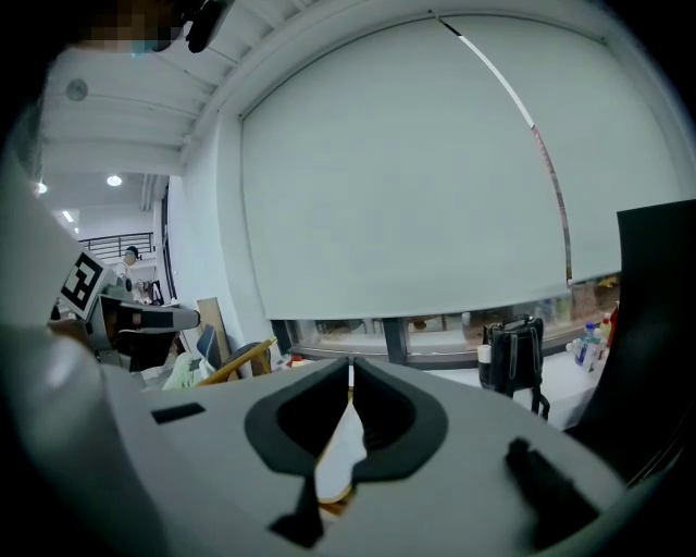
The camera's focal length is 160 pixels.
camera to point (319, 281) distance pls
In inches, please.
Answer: Looks like 34.2 in.
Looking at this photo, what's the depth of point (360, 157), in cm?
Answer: The camera is 66.7 cm from point (360, 157).
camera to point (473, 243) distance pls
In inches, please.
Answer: It's about 21.3 in away.
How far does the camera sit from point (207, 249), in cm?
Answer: Looks like 105.6 cm.
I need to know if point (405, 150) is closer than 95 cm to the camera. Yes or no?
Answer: yes
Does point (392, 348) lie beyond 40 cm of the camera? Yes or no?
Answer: yes
